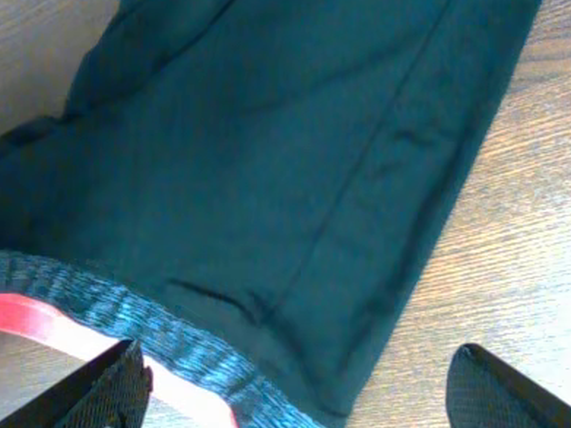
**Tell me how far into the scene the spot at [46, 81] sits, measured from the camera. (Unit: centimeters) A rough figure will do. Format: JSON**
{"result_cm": 36}

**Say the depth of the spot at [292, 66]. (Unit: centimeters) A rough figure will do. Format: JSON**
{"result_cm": 29}

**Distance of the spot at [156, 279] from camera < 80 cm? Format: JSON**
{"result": true}

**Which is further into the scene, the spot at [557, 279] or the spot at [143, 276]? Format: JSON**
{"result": "spot at [143, 276]"}

